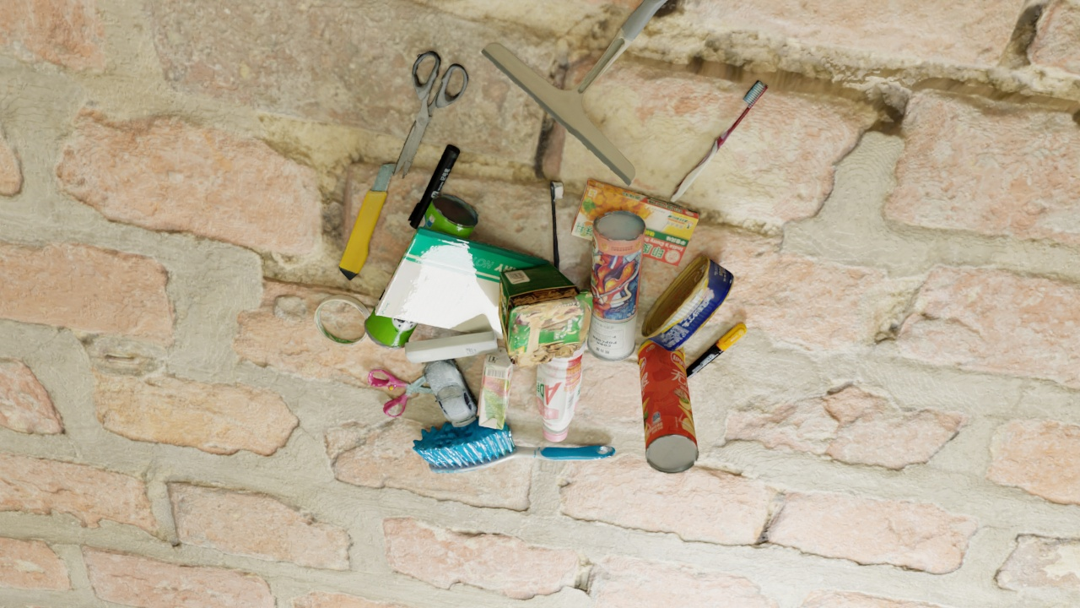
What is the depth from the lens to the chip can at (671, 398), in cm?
107.9
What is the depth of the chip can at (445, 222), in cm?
109.2
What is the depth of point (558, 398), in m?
1.144
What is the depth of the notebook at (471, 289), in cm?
107.8
